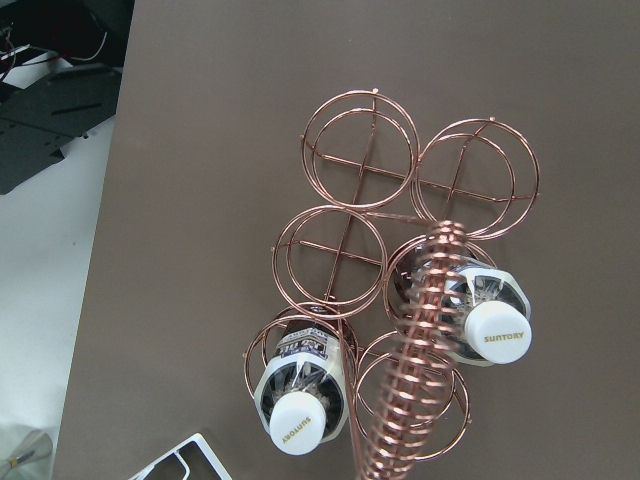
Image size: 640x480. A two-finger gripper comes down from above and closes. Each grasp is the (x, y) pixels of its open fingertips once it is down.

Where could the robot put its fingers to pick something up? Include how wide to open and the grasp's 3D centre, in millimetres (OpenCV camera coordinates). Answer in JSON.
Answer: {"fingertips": [[346, 223], [367, 191]], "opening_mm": 36, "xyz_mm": [36, -34, 453]}

